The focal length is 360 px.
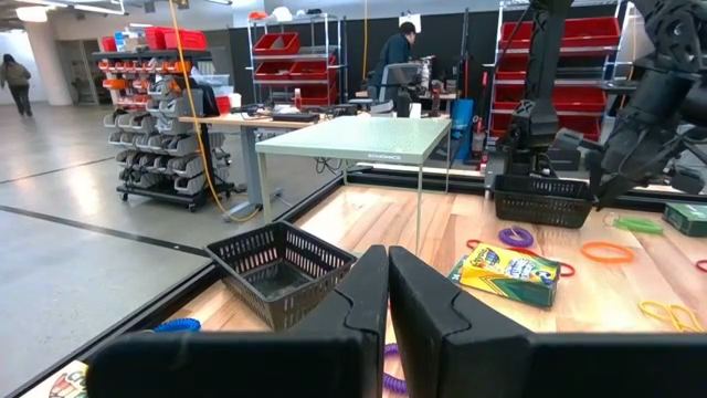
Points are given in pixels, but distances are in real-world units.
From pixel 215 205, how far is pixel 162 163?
1.685 feet

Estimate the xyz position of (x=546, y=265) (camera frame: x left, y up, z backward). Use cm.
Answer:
(-22.5, -7.5, -42.2)

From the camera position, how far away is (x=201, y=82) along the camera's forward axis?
2.393 m

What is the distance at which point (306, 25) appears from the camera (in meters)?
4.601

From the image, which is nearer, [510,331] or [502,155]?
[510,331]

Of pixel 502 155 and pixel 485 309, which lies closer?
pixel 485 309

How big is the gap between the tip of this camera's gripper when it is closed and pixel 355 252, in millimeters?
405

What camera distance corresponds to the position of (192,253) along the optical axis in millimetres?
2201

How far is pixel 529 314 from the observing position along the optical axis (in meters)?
0.376

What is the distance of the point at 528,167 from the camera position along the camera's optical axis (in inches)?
26.61

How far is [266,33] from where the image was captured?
462.1 centimetres

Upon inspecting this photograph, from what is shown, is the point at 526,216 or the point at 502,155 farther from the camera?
the point at 502,155

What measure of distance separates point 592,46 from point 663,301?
3871 mm

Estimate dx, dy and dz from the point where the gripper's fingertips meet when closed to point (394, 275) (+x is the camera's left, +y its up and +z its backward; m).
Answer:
(0.000, 0.000, 0.019)

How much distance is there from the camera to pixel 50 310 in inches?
67.36

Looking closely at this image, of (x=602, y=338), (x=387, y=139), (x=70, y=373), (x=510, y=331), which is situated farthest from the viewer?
(x=387, y=139)

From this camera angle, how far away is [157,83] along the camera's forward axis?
2564 mm

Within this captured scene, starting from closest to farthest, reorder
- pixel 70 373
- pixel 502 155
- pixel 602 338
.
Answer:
1. pixel 602 338
2. pixel 70 373
3. pixel 502 155

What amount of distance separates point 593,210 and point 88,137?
559.2 cm

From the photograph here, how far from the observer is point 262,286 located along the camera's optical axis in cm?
43.7

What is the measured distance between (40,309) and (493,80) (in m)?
3.894

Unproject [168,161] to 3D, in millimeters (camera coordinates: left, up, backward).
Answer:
(1470, 315, -2783)

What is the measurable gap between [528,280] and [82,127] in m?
6.047

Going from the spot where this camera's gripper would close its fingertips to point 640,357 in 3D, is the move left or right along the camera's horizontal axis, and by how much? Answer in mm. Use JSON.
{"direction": "right", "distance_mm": 18}

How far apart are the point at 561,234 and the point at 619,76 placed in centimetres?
371.4

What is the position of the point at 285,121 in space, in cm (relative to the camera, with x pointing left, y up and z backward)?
(41.4, 47.4, -209.0)

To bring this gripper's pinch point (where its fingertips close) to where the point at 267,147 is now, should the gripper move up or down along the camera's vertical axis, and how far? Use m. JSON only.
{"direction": "up", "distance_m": 0.093}
